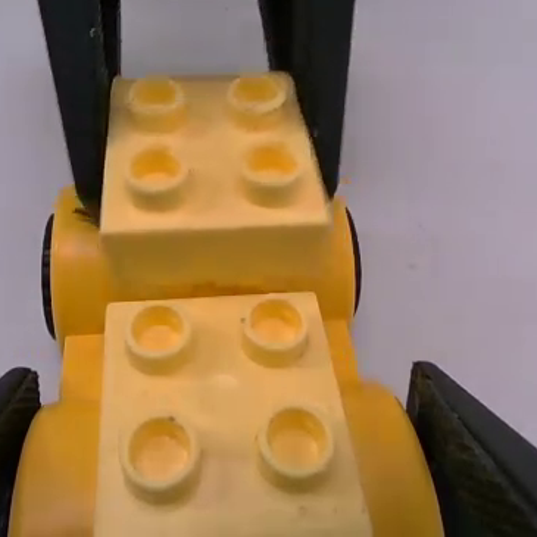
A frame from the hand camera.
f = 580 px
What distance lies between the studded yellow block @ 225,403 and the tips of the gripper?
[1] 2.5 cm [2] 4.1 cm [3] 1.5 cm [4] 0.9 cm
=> [1]
